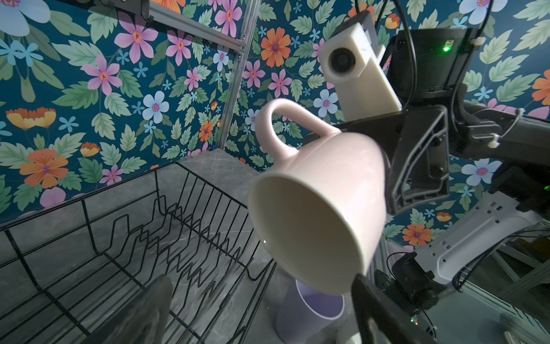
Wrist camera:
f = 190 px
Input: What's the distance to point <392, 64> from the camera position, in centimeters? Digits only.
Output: 22
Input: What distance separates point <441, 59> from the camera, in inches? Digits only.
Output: 8
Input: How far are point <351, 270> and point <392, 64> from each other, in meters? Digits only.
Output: 0.21
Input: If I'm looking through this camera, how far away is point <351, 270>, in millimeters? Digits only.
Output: 107
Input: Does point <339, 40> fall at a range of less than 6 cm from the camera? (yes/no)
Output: No
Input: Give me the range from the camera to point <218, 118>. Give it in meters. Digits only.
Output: 0.85
